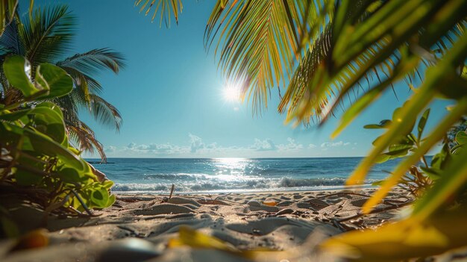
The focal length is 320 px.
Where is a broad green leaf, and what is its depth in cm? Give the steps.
Position in the image: (53, 148)
Opposite edges: (24, 131), (83, 167)
Span in pixels = √((83 − 24)² + (167 − 131)²) = 69 px
Actual span ≈ 11.0 cm
Depth = focal length × actual span ÷ span in pixels = 320 × 11.0 ÷ 69 = 51.0 cm
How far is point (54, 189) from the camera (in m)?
0.56
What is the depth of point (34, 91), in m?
0.51
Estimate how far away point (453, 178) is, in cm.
39.4
